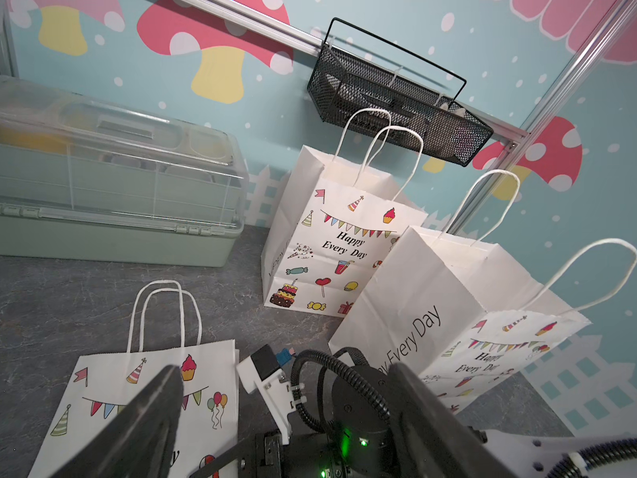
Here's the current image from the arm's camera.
left/right distance from the fingertips to the bag at pixel (340,220)
(in inches) Leave out the unit. Count right as positive. 4.0
Would a 6 inches advance of the TCP along its approach vector fall short of the bag at pixel (340,220)? Reply YES or NO. YES
